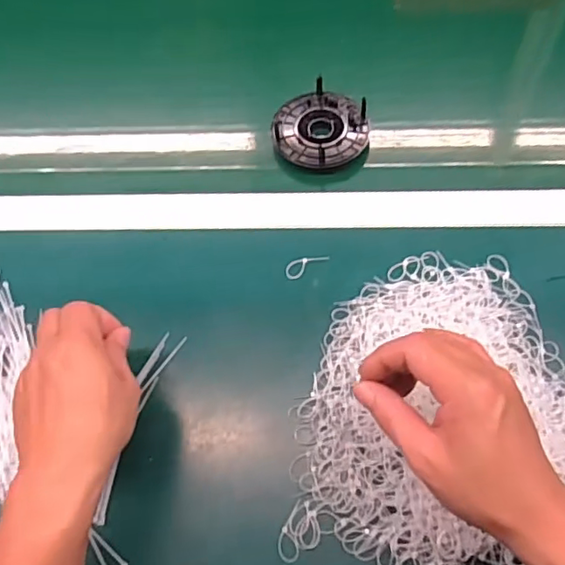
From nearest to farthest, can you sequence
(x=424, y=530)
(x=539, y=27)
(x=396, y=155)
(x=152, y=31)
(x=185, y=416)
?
(x=424, y=530) → (x=185, y=416) → (x=396, y=155) → (x=539, y=27) → (x=152, y=31)

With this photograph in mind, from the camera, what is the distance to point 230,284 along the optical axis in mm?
513

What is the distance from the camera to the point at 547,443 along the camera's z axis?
0.412 m

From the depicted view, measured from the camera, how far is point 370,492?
419mm

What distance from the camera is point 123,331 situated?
0.440 metres

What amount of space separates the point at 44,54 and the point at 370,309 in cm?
90.5

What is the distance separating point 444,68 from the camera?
0.939 metres

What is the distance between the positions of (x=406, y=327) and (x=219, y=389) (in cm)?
16.5

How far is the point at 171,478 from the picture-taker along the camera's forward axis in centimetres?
44.7

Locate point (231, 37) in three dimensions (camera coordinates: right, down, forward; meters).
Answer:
(-0.100, -0.488, 1.067)

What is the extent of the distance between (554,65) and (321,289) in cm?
194.9

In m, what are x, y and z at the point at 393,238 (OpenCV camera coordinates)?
(0.107, -0.043, 0.523)

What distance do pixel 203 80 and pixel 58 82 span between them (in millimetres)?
282

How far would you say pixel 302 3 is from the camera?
0.992 meters

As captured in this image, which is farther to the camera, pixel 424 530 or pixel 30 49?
pixel 30 49

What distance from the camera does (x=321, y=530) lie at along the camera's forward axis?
0.419m

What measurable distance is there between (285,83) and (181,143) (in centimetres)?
54.8

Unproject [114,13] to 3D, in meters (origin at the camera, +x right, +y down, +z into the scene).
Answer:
(-0.325, -0.525, 1.047)

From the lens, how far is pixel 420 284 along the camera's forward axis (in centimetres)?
48.8

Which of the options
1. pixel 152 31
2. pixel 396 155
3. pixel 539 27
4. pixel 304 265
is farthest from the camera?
pixel 152 31

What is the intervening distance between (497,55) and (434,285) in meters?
0.634

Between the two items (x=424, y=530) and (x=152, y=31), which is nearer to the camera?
(x=424, y=530)
